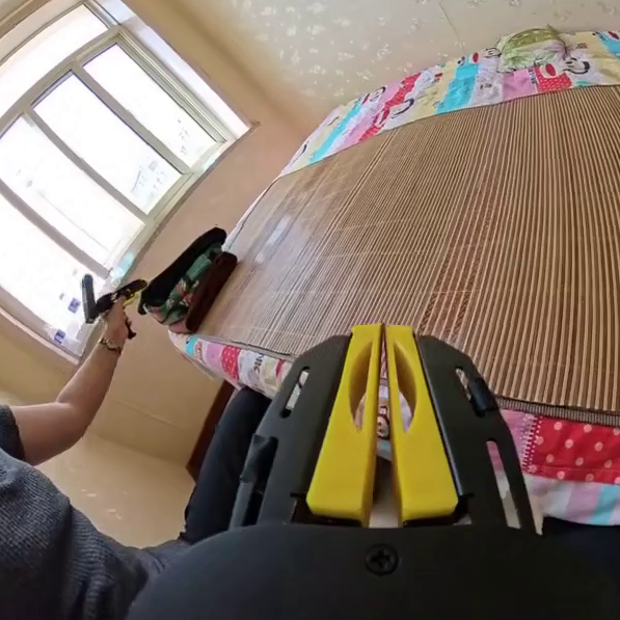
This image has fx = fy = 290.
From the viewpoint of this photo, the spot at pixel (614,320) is 18.9 cm away.
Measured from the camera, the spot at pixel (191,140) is 187.7 cm away.
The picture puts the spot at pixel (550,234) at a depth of 29.6 cm.
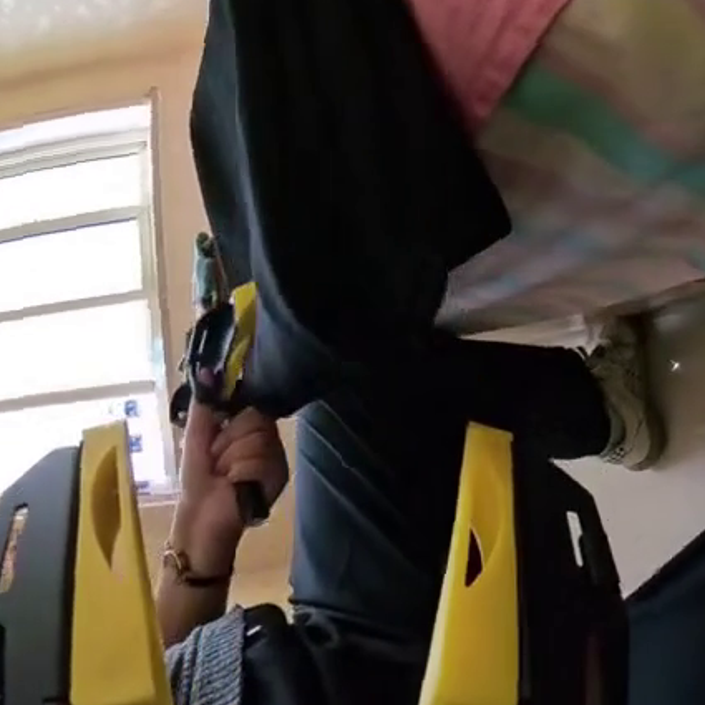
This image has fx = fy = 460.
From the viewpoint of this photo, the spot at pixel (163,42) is 179.9 cm away.
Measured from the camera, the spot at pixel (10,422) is 176.5 cm away.
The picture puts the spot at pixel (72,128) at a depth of 188.0 cm.
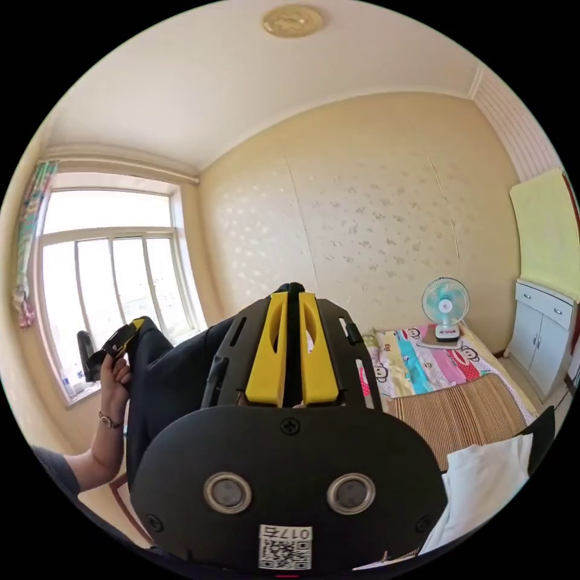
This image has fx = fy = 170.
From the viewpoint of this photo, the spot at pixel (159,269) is 172.7 cm away.
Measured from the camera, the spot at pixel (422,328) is 126.1 cm away.
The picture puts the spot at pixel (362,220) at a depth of 135.6 cm.
